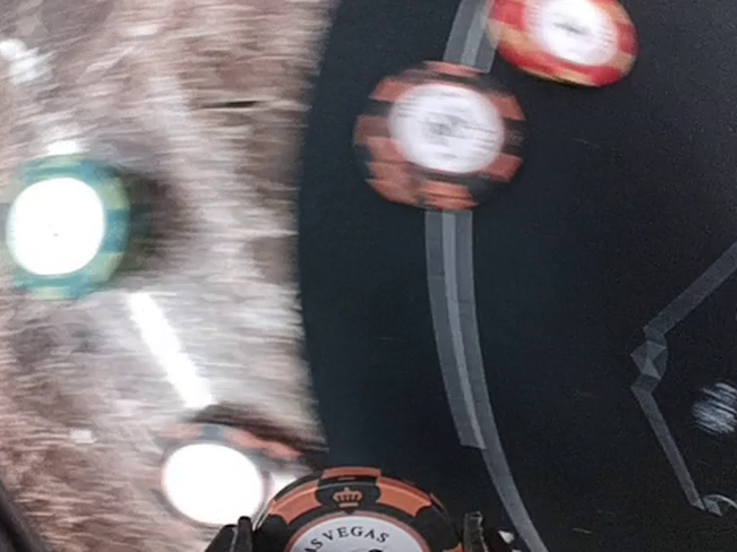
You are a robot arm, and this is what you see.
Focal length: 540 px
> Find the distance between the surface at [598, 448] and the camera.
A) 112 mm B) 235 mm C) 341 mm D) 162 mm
D
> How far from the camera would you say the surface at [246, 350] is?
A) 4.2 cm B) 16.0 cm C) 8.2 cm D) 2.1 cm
B
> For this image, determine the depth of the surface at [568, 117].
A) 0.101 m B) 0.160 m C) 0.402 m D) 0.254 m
B
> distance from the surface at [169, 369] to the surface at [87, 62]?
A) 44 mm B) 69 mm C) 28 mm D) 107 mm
D
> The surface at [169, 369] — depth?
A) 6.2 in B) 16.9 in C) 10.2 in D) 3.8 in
A
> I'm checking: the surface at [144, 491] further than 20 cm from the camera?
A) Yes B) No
B
